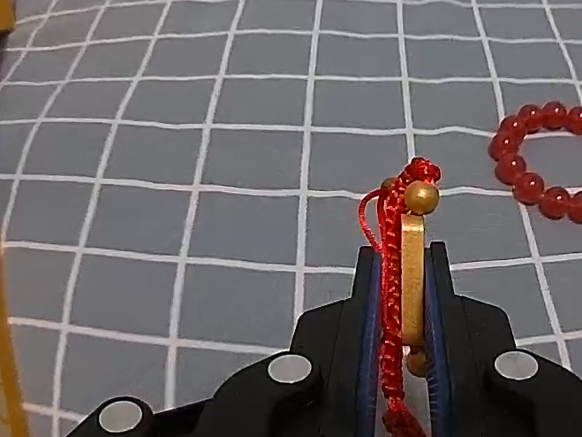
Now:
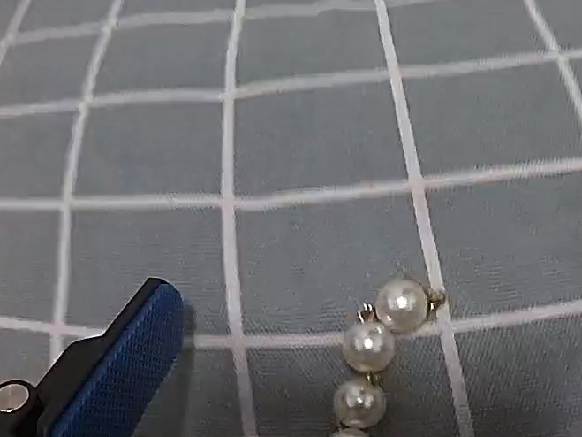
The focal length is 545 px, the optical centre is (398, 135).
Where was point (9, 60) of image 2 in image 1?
[84, 274]
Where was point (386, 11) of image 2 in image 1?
hidden
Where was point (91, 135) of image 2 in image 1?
[181, 374]
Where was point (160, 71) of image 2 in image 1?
[236, 320]
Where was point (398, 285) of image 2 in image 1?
out of view
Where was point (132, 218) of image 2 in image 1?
out of view
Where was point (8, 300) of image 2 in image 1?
out of view
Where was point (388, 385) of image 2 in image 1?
out of view
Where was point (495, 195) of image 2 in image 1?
out of view
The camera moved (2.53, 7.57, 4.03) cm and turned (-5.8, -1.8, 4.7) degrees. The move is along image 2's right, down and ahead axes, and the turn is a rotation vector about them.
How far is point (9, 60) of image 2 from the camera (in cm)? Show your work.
In image 1: (84, 274)
Lens distortion: too large to triangulate
Depth ≈ 16.5 cm
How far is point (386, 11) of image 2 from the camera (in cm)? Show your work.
In image 1: hidden, so can't triangulate
Depth ≈ 17.5 cm
